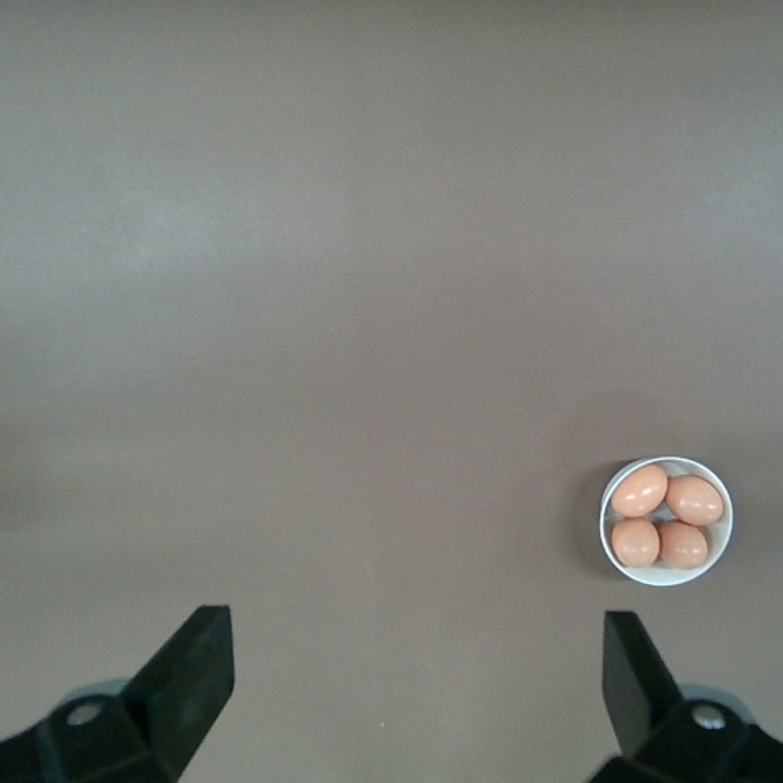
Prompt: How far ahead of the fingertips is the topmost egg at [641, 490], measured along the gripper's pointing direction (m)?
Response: Around 0.391 meters

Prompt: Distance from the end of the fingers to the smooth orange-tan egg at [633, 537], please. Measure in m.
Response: Around 0.439 meters

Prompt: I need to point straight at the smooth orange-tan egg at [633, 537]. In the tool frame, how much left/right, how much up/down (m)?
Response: Right 0.165 meters / down 0.115 meters

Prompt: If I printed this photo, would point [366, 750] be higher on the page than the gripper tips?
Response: No

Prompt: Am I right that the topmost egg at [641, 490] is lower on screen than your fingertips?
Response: No

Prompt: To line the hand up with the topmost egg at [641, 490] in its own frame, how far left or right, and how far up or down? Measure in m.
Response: Right 0.171 meters / down 0.072 meters

